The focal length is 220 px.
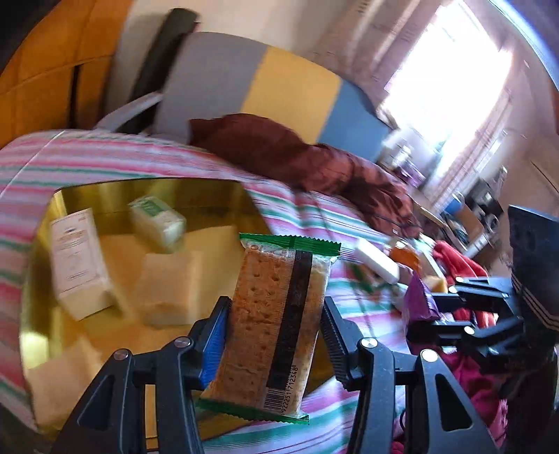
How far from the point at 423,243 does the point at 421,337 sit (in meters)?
0.71

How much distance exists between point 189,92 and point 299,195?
0.73 m

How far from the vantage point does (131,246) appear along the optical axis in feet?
0.71

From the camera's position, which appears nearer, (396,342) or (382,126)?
(396,342)

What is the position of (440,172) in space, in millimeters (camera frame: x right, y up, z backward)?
(1298, 552, -1244)

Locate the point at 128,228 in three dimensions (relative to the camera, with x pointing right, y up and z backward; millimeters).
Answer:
(-187, 19, -228)

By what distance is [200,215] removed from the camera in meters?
0.29

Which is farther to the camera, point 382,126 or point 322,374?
point 382,126

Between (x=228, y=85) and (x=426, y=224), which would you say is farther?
(x=426, y=224)

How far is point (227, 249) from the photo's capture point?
0.27 meters

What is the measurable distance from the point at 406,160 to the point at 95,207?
65.66 inches

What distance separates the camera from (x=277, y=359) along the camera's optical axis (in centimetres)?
9.2

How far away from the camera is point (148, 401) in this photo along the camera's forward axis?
12.3cm

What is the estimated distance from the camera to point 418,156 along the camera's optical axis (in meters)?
1.30

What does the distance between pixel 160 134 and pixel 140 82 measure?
1.052 ft

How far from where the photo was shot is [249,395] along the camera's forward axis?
0.08 meters

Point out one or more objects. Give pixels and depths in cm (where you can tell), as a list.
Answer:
- gold box (104, 196): 20.7 cm
- small green-white pack (157, 222): 21.9 cm
- white carton (78, 258)
- red cloth (458, 258): 53.6 cm
- cracker packet (280, 325): 9.9 cm

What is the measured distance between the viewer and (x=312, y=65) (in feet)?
2.32
